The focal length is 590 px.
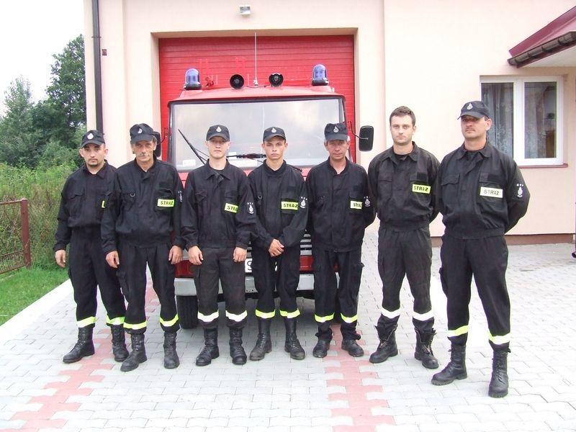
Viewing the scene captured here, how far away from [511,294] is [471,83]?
4531 mm

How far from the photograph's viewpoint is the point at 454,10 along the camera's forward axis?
10.3 metres

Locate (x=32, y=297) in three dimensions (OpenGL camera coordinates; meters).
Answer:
(-3.41, -1.08, -7.80)

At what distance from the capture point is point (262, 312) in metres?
5.34

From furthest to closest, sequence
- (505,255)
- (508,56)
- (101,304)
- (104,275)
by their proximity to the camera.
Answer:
(508,56) > (101,304) > (104,275) > (505,255)

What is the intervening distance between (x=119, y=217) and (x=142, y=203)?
0.83 ft

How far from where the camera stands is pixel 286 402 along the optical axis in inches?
171

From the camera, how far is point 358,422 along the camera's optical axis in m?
3.97

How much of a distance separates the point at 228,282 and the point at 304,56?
6957 mm

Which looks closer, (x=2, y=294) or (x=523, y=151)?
(x=2, y=294)

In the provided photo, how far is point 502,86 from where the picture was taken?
10.7 meters

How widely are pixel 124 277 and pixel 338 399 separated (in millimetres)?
2092

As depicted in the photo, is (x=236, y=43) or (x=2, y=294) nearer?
(x=2, y=294)

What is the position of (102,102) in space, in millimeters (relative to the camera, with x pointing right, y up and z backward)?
(-3301, 2019, -10430)

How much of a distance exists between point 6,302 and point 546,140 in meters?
9.29

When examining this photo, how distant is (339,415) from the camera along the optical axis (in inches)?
161

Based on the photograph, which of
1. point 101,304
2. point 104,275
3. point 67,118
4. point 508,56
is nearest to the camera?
point 104,275

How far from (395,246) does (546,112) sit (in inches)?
287

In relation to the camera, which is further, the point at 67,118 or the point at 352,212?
the point at 67,118

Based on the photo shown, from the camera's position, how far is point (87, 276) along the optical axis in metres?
5.27

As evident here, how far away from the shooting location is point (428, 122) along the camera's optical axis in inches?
411

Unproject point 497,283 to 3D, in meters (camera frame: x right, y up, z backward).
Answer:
(1.57, -0.51, -4.41)

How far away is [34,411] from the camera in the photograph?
13.9 ft
